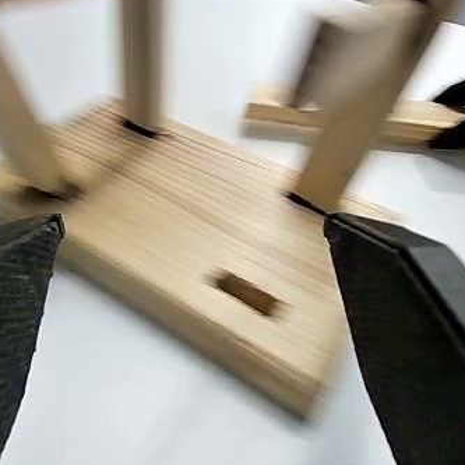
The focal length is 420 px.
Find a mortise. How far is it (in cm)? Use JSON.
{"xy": [259, 300], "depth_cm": 20.4}
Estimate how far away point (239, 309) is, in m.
0.194
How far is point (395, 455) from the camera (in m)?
0.069
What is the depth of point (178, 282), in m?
0.201
